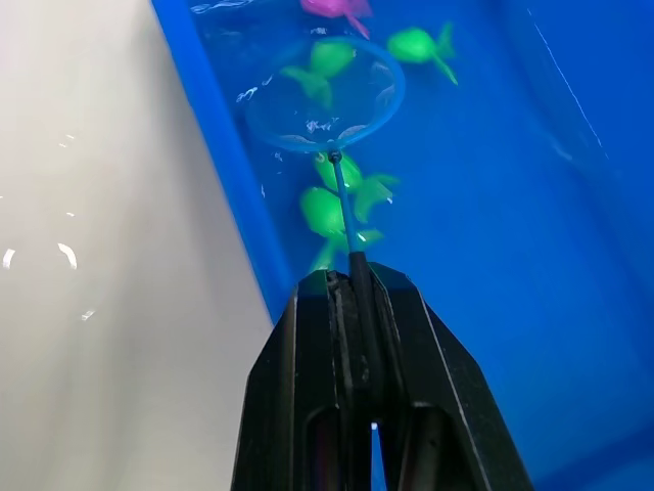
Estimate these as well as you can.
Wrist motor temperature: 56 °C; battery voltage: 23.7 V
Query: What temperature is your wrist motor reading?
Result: 56 °C
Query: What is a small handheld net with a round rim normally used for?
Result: Scooping things out of water
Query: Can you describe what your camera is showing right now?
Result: My black gripper is holding a small round blue net over a blue tub with several green toy fish and a pink one in it, next to a pale, shiny surface.
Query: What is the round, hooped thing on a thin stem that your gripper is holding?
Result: It looks like a small blue scoop net with a round rim.
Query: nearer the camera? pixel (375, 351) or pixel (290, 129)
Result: Pixel (375, 351) is closer to the camera.
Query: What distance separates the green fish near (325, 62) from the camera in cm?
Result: The green fish near (325, 62) sits about 17.8 centimetres away.
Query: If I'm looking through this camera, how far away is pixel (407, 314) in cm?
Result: It's 6.9 centimetres away.
